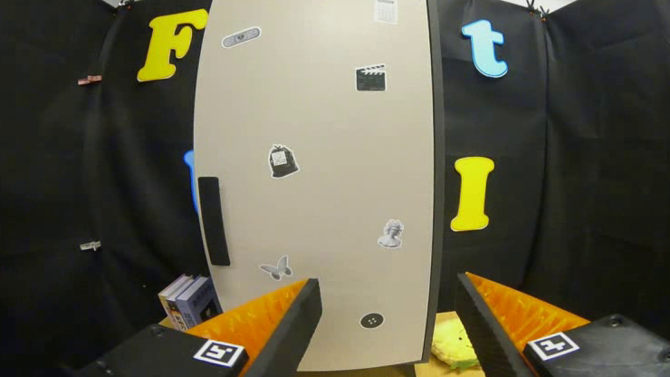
If I'm looking through this camera, how far away is the spot at pixel (303,92)?
Options: 24.9 inches | 13.7 inches
13.7 inches
If I'm looking through this camera, how far away is the spot at pixel (534,133)?
Options: 20.9 inches | 35.2 inches | 12.4 inches
35.2 inches
If I'm looking through this camera, how far away is the spot at pixel (341,14)?
Options: 13.0 inches | 22.0 inches
13.0 inches
If I'm looking through this camera, how far away is the spot at pixel (282,237)?
Options: 31.0 inches | 65.3 inches | 14.7 inches
14.7 inches
If I'm looking through this camera, how far away is the spot at pixel (152,85)?
Options: 7.3 inches | 33.1 inches | 3.4 inches | 15.5 inches
33.1 inches
If I'm looking through this camera, how far away is the spot at pixel (172,319)?
Options: 32.0 inches | 16.1 inches | 45.0 inches | 22.7 inches
22.7 inches
Can you tell how far the spot at pixel (502,177) is from the camera?
Options: 7.8 inches | 36.3 inches | 16.8 inches
36.3 inches
